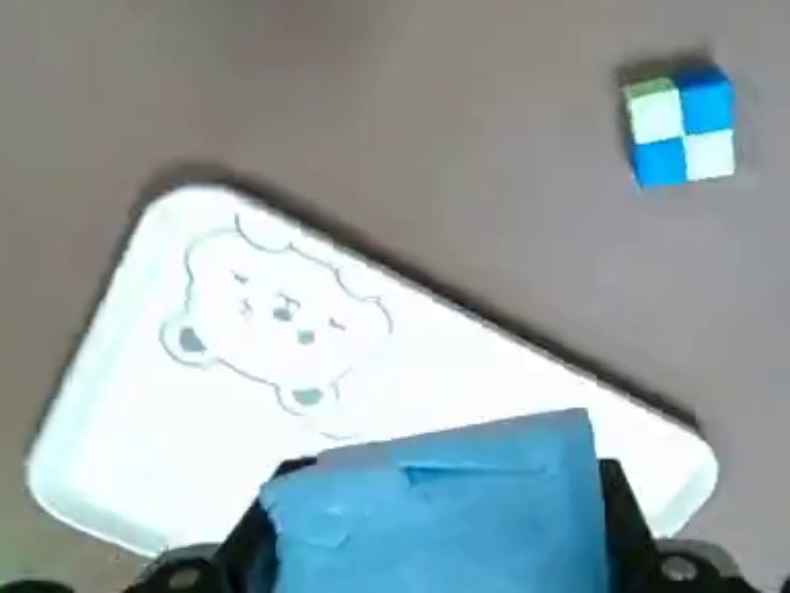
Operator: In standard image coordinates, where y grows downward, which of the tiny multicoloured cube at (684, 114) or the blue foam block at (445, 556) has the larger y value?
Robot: the blue foam block
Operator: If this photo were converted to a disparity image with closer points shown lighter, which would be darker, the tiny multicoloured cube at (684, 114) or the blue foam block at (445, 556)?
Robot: the tiny multicoloured cube
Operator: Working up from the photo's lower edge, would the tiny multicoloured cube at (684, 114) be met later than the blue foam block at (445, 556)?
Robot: yes
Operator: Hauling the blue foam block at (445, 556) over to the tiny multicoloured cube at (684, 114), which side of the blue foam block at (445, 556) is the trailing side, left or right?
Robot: left
